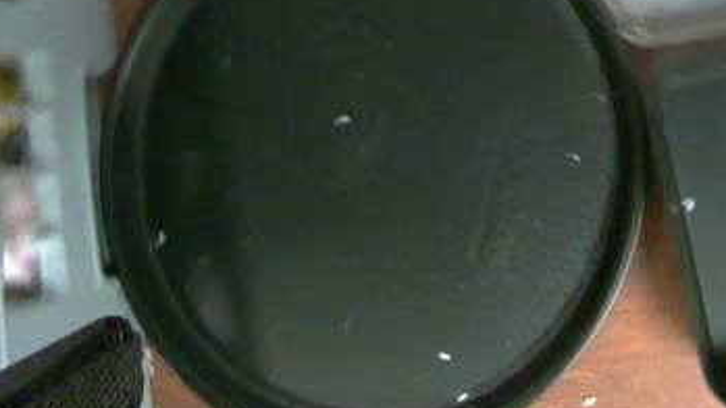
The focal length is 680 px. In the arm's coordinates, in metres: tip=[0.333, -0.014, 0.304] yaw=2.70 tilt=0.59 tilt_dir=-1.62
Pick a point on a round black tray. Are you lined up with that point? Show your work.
Round black tray: pixel (358, 155)
Where the gripper would land: (591, 230)
Offset right in the image ≈ -0.146 m
Offset up in the image ≈ 0.044 m
Image right, in the arm's axes = (cos(yaw), sin(yaw)) = (cos(2.70), sin(2.70)) = (-0.904, 0.427)
Image up, in the arm's axes = (-sin(yaw), cos(yaw)) = (-0.427, -0.904)
Move = offset right * image right + offset up * image up = -0.146 * (-0.904, 0.427) + 0.044 * (-0.427, -0.904) = (0.113, -0.102) m
Target = tip + move = (0.333, -0.014) + (0.113, -0.102) = (0.446, -0.116) m
Distance to move = sqrt(0.113^2 + (-0.102)^2) = 0.152 m
Lined up (within 0.02 m)? 0.152 >= 0.02, so no
